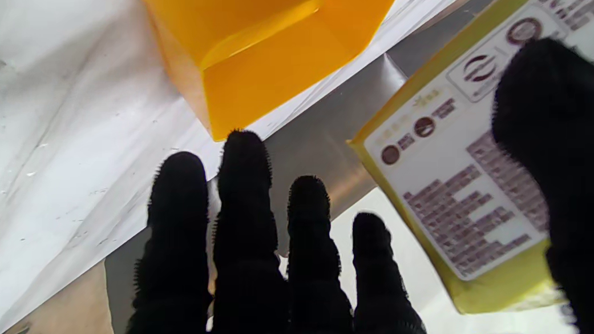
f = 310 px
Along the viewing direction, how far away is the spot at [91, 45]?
approximately 169 mm
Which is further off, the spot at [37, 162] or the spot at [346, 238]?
the spot at [346, 238]
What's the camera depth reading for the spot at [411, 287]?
approximately 490 mm
